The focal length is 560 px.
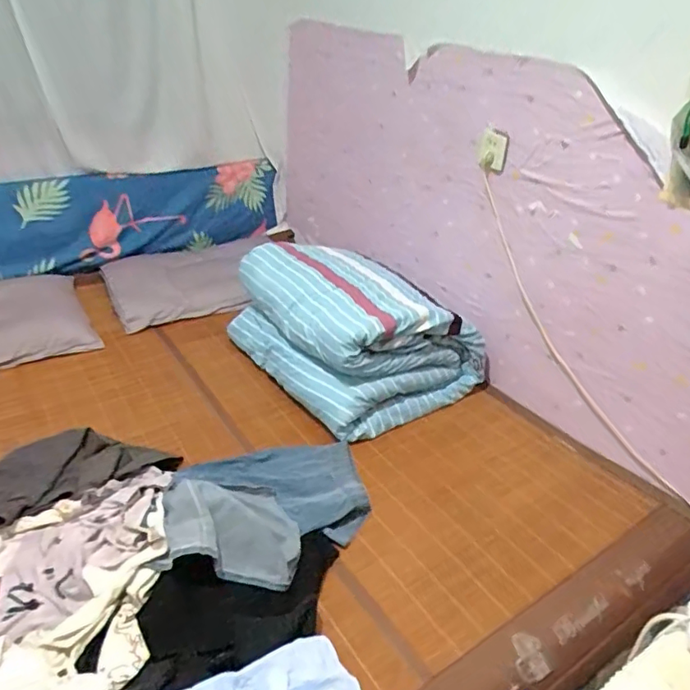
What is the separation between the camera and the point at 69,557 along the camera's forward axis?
1069mm

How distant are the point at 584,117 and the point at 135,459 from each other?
50.53 inches

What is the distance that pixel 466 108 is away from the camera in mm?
1481

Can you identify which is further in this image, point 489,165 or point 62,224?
point 62,224

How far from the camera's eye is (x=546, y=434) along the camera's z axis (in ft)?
4.966

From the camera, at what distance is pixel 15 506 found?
44.94 inches

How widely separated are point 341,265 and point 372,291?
0.544ft

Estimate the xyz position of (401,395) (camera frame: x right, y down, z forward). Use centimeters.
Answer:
(15.5, 13.9, 153.2)

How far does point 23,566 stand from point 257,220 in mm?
1702

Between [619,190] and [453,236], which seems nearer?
[619,190]

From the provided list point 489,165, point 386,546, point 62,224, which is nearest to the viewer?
point 386,546

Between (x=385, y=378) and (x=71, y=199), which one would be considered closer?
(x=385, y=378)

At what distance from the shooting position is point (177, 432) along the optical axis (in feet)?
4.929

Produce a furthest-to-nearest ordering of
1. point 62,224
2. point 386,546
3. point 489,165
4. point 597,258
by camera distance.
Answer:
1. point 62,224
2. point 489,165
3. point 597,258
4. point 386,546

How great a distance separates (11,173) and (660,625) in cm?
211.2

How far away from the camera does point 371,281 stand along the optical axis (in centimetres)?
162.9

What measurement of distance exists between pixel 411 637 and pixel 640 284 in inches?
35.05

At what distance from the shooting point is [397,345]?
1.459 metres

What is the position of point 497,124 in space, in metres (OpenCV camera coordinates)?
(0.398, -0.577, 1.452)

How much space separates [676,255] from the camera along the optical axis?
1168 mm

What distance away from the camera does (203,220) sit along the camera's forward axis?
7.877ft

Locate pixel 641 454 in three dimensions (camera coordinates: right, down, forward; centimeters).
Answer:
(71.6, 26.4, 133.9)

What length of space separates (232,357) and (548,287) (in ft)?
3.294
